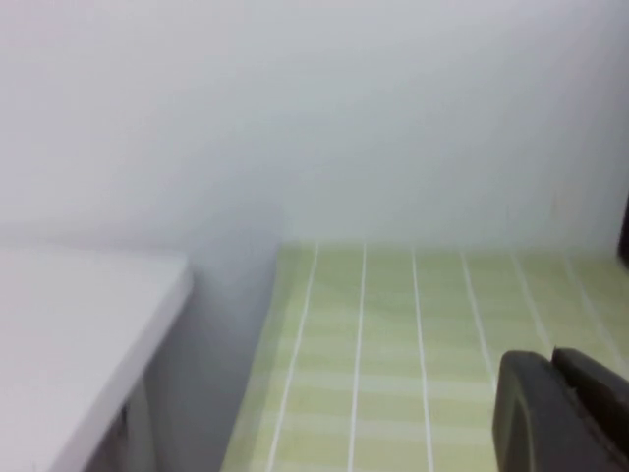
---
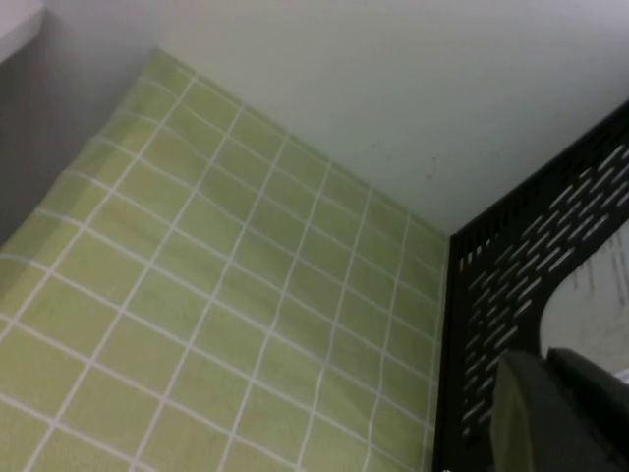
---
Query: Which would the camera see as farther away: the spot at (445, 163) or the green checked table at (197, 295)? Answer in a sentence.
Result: Seen from the camera, of the spot at (445, 163) and the green checked table at (197, 295) the further one is the spot at (445, 163).
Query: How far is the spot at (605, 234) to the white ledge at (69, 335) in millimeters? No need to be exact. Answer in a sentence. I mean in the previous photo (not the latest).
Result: The white ledge at (69, 335) lies at a distance from the spot at (605, 234) of about 516 mm.
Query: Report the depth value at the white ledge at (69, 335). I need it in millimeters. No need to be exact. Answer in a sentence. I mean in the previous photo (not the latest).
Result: The distance between the lens and the white ledge at (69, 335) is 489 mm.
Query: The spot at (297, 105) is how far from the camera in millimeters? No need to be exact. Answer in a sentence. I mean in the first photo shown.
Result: The camera is separated from the spot at (297, 105) by 576 mm.
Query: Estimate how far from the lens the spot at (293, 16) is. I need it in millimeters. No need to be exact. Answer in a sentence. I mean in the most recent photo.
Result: Along the camera's viewing axis, the spot at (293, 16) is 501 mm out.
